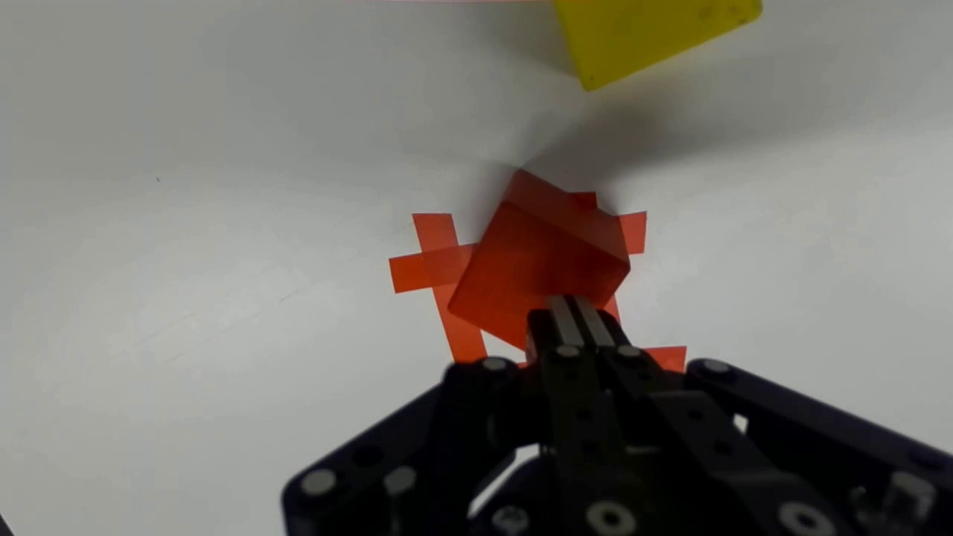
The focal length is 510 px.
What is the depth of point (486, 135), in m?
0.214
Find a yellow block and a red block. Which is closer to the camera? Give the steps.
Yellow block: at (627, 34), depth ≈ 14.5 cm
Red block: at (551, 251), depth ≈ 17.6 cm
Depths: 14.5 < 17.6
Closer: yellow block
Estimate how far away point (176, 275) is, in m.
0.278
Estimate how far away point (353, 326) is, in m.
0.268
